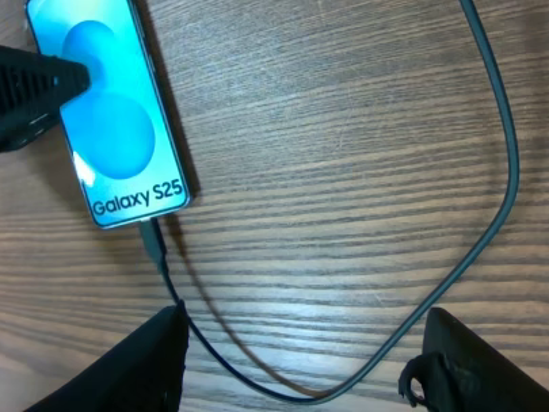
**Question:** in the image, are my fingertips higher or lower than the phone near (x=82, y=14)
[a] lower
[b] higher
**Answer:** [a] lower

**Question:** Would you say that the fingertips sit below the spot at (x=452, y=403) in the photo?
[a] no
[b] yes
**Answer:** [a] no

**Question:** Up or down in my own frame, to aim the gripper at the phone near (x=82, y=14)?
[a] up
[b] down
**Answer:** [a] up

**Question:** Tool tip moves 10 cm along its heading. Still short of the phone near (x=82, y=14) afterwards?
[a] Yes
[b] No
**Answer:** [a] Yes

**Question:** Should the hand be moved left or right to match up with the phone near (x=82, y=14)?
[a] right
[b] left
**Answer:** [b] left

